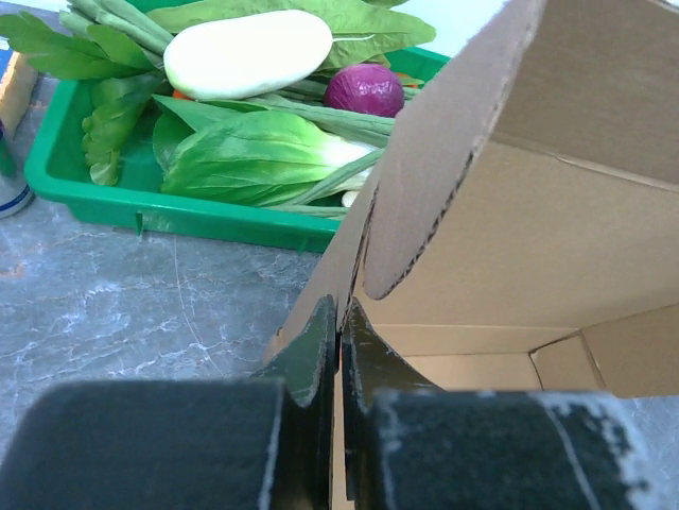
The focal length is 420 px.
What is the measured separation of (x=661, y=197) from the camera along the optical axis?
168mm

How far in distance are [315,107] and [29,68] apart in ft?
0.76

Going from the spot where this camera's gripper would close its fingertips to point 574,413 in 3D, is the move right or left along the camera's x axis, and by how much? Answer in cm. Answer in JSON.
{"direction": "right", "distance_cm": 2.1}

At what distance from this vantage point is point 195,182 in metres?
0.29

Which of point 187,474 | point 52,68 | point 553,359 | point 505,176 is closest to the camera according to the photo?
point 187,474

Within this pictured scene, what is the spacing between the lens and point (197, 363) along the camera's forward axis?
0.30m

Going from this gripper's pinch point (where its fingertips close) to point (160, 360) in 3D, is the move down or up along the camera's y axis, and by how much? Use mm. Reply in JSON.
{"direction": "down", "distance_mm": 54}

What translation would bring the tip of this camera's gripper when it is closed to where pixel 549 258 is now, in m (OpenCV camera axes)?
(0.107, -0.018, 0.064)

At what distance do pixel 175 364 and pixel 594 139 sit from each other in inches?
11.02

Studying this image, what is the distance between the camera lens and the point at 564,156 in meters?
0.14

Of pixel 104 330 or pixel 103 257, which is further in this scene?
pixel 103 257

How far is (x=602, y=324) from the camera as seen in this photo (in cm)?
31.3

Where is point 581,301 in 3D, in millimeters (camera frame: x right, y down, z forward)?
(153, 29, 268)

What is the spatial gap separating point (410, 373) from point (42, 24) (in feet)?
0.99

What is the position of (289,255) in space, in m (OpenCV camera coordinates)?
(-0.049, 0.000, 0.358)

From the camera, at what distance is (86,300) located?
29.1cm

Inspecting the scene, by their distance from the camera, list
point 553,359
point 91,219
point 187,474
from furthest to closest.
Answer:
point 553,359
point 91,219
point 187,474

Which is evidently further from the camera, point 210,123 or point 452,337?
point 452,337

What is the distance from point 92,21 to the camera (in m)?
0.29

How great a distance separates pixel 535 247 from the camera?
0.660 ft

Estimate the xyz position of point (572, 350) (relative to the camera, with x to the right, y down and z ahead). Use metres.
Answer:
(0.184, 0.076, 0.335)

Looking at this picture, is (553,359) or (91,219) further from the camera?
(553,359)

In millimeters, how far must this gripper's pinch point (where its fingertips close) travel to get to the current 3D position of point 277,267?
209

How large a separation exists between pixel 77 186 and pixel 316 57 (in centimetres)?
20.0

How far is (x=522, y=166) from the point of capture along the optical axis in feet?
0.49

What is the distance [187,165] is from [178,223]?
0.05 m

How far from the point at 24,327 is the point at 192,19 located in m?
0.27
